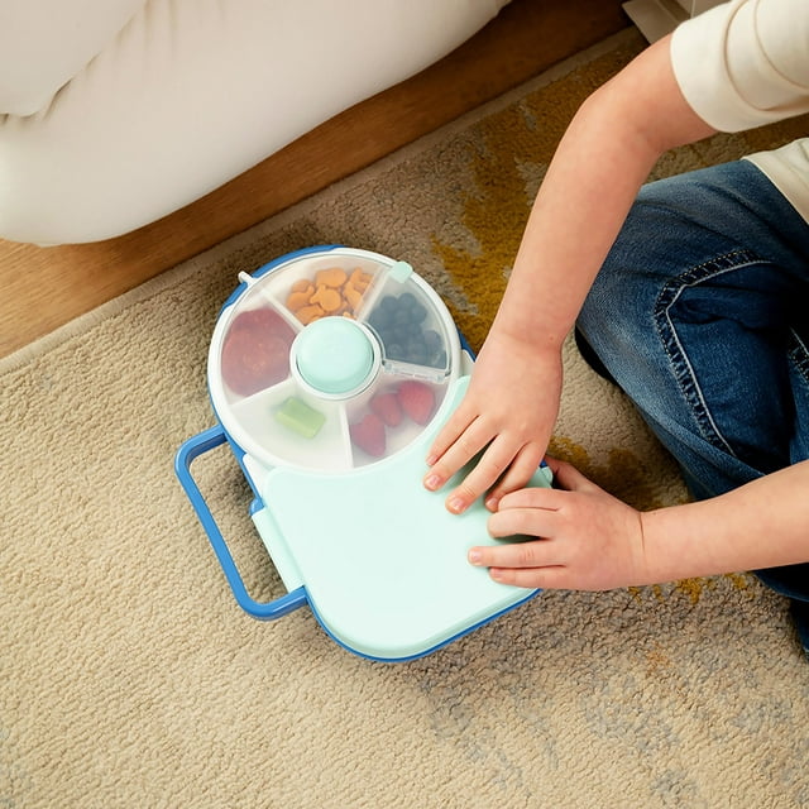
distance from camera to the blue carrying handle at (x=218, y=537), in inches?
It's 35 in away.

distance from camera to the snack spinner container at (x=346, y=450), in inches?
It's 35 in away.

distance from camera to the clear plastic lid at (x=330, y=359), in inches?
It's 35 in away.

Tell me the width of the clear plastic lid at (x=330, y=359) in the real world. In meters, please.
Something like 0.17 m.

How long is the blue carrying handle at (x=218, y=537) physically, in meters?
Looks like 0.13 m.

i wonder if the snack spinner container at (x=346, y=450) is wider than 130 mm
Yes

